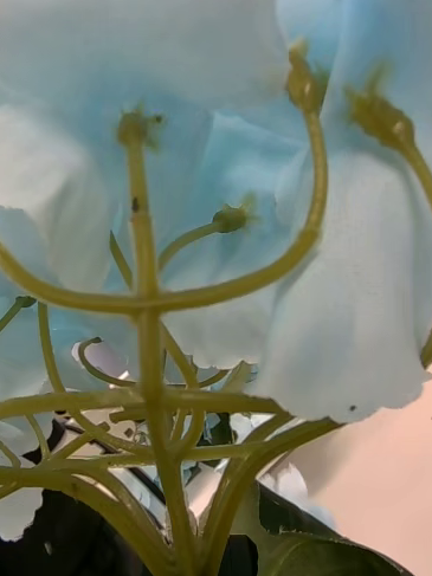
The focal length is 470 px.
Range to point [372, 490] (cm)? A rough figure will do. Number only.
48
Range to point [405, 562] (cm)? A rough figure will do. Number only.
41
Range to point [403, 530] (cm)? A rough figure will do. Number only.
43
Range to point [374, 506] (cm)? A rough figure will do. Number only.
47
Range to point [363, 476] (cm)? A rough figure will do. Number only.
50
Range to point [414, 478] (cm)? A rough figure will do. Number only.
47
